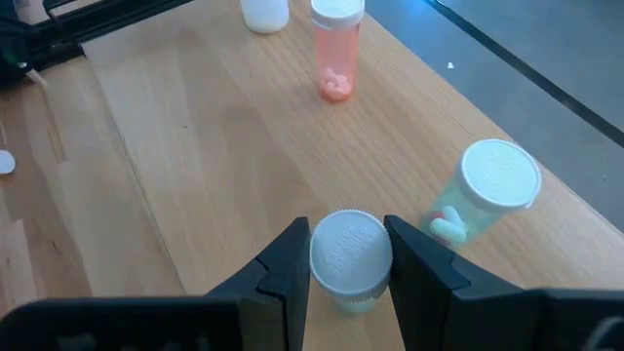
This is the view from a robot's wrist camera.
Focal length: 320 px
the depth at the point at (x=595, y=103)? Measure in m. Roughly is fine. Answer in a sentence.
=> From the lens, the point at (x=595, y=103) is about 1.45m away.
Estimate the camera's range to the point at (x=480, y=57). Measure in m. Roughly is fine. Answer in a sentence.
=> From the look of it, the point at (x=480, y=57) is 1.60m from the camera.
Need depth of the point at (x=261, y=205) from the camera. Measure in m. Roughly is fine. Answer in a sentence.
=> Measured from the camera, the point at (x=261, y=205) is 0.17m away.
